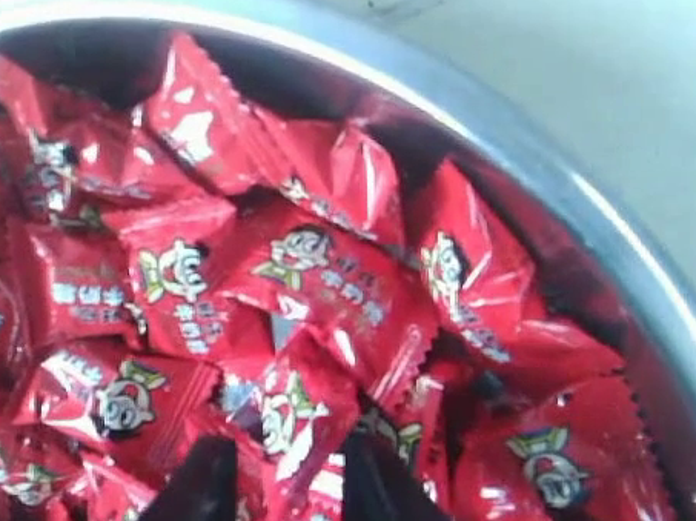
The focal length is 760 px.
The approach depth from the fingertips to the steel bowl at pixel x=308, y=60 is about 24 mm.
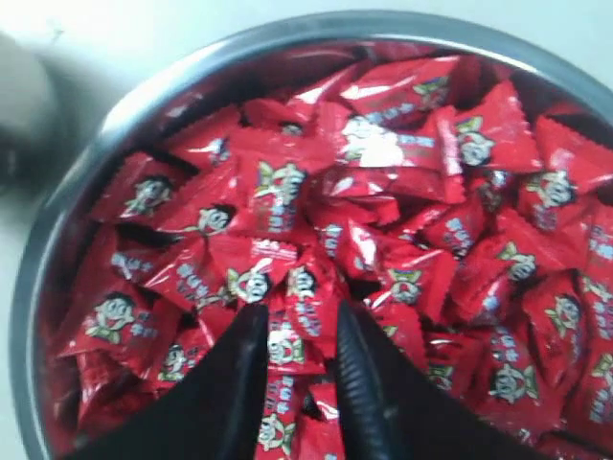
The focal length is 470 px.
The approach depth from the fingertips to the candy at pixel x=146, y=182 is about 48 mm.
